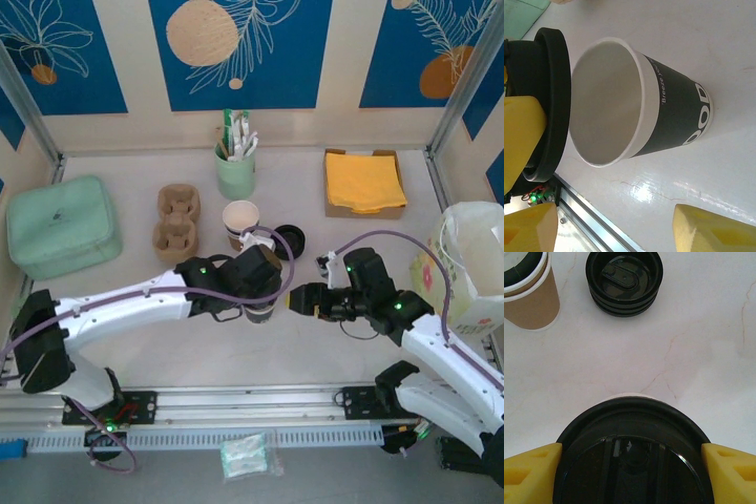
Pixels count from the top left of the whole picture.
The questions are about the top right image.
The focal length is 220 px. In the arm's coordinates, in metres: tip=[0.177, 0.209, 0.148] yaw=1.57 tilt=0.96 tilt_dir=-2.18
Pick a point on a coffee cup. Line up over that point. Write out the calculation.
Coffee cup: pixel (675, 113)
Spot straight below the gripper: (740, 178)
Error right in the image ≈ -0.016 m
Error up in the image ≈ 0.050 m
Image right, in the arm's axes = (cos(yaw), sin(yaw)) = (cos(1.57), sin(1.57)) = (0.001, 1.000)
Image up, in the arm's axes = (-sin(yaw), cos(yaw)) = (-1.000, 0.001)
Move = error right × image right + error up × image up = -0.016 × (0.001, 1.000) + 0.050 × (-1.000, 0.001) = (-0.050, -0.016) m
Goal = tip + move = (0.177, 0.209) + (-0.050, -0.016) = (0.127, 0.193) m
Distance to move = √((-0.050)² + (-0.016)²) = 0.052 m
Already lined up (within 0.02 m)? 0.052 ≥ 0.02, so no
